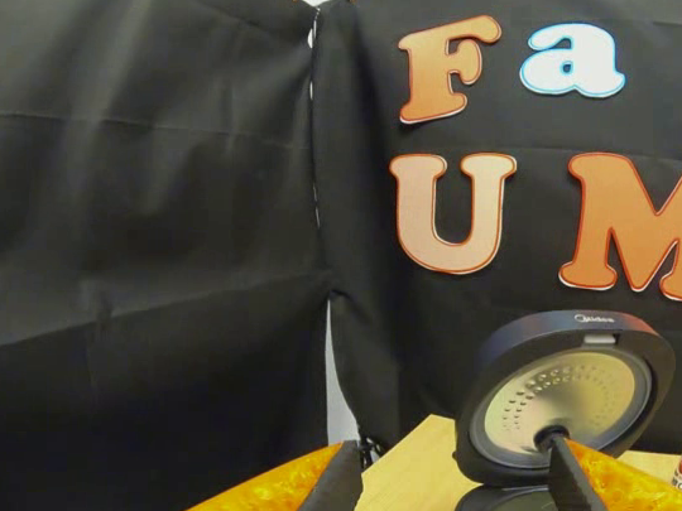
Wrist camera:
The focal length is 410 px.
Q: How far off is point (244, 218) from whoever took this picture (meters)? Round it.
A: Its depth is about 0.92m.
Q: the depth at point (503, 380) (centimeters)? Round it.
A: Roughly 32cm from the viewpoint.
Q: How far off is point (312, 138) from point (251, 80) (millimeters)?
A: They're about 274mm apart.
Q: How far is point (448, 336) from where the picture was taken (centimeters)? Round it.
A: Approximately 92cm.
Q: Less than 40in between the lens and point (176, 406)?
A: Yes.
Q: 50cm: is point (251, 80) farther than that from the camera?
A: Yes.
